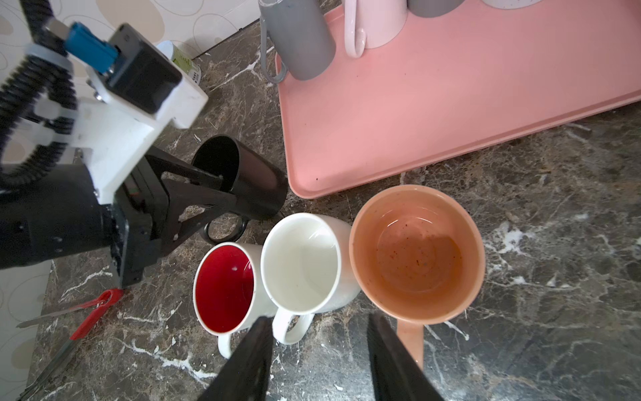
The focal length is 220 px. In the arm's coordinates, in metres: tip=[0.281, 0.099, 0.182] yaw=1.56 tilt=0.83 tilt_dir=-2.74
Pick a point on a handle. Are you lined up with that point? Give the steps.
Handle: at (281, 324)
Where the gripper would land if lowered straight down: (381, 289)
Error right in the picture ≈ -0.079 m
Error up in the picture ≈ -0.025 m
Picture right, in the arm's axes = (cos(yaw), sin(yaw)) = (cos(1.56), sin(1.56)) = (0.011, 1.000)
Picture up, in the arm's axes = (-sin(yaw), cos(yaw)) = (-1.000, 0.011)
Move = error right × picture right + error up × picture up = -0.079 × (0.011, 1.000) + (-0.025) × (-1.000, 0.011) = (0.024, -0.079) m
New position = tip + move = (0.281, 0.099) + (0.024, -0.079) = (0.305, 0.020) m
Length of the move = √(0.024² + (-0.079)²) = 0.083 m
Lined up (within 0.02 m)? 0.083 ≥ 0.02, so no
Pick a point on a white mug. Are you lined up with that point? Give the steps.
White mug: at (232, 299)
Where the gripper would land if lowered straight down: (381, 289)
Error right in the picture ≈ -0.175 m
Error up in the picture ≈ -0.014 m
Picture right, in the arm's axes = (cos(yaw), sin(yaw)) = (cos(1.56), sin(1.56)) = (0.011, 1.000)
Picture up, in the arm's axes = (-sin(yaw), cos(yaw)) = (-1.000, 0.011)
Move = error right × picture right + error up × picture up = -0.175 × (0.011, 1.000) + (-0.014) × (-1.000, 0.011) = (0.012, -0.175) m
New position = tip + move = (0.281, 0.099) + (0.012, -0.175) = (0.293, -0.076) m
Length of the move = √(0.012² + (-0.175)²) = 0.175 m
Lined up (within 0.02 m)? 0.175 ≥ 0.02, so no
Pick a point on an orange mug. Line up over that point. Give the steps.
Orange mug: at (417, 251)
Where the gripper would land if lowered straight down: (381, 289)
Error right in the picture ≈ 0.041 m
Error up in the picture ≈ 0.035 m
Picture right, in the arm's axes = (cos(yaw), sin(yaw)) = (cos(1.56), sin(1.56)) = (0.011, 1.000)
Picture up, in the arm's axes = (-sin(yaw), cos(yaw)) = (-1.000, 0.011)
Move = error right × picture right + error up × picture up = 0.041 × (0.011, 1.000) + 0.035 × (-1.000, 0.011) = (-0.035, 0.041) m
New position = tip + move = (0.281, 0.099) + (-0.035, 0.041) = (0.246, 0.140) m
Length of the move = √((-0.035)² + 0.041²) = 0.054 m
Lined up before moving (within 0.02 m)? 0.054 ≥ 0.02, so no
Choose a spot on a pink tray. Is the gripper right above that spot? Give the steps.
Pink tray: at (481, 76)
Where the gripper would land if lowered straight down: (381, 289)
Error right in the picture ≈ 0.128 m
Error up in the picture ≈ 0.213 m
Picture right, in the arm's axes = (cos(yaw), sin(yaw)) = (cos(1.56), sin(1.56)) = (0.011, 1.000)
Picture up, in the arm's axes = (-sin(yaw), cos(yaw)) = (-1.000, 0.011)
Move = error right × picture right + error up × picture up = 0.128 × (0.011, 1.000) + 0.213 × (-1.000, 0.011) = (-0.212, 0.130) m
New position = tip + move = (0.281, 0.099) + (-0.212, 0.130) = (0.069, 0.229) m
Length of the move = √((-0.212)² + 0.130²) = 0.249 m
Lined up (within 0.02 m)? 0.249 ≥ 0.02, so no
